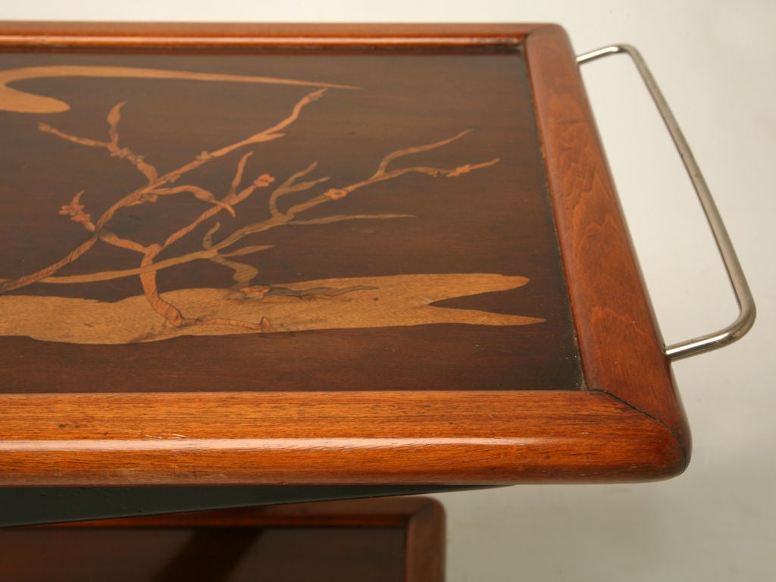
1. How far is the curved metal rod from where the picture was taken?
About 105.1cm.
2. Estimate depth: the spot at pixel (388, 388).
About 93.9cm.
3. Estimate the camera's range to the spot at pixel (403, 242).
About 107.3cm.
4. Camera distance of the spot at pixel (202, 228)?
About 108.7cm.
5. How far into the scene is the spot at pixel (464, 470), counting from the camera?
About 89.8cm.
